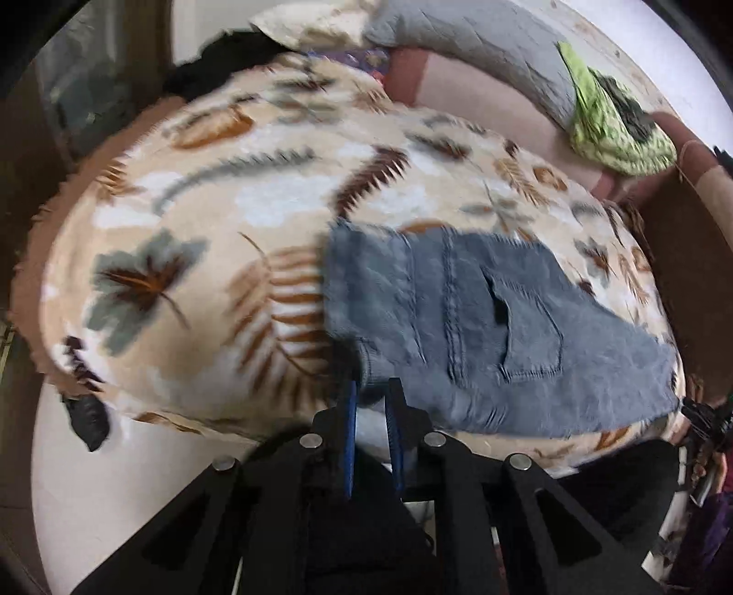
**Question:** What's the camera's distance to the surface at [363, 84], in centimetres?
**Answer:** 50.3 centimetres.

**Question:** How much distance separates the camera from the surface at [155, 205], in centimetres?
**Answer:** 24.5 centimetres.

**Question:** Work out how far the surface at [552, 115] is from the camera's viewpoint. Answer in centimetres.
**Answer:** 48.4 centimetres.

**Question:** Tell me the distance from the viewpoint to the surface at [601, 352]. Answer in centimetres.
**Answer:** 27.3 centimetres.

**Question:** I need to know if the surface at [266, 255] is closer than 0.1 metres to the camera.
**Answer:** No.

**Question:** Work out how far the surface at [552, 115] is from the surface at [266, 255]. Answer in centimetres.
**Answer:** 80.1 centimetres.

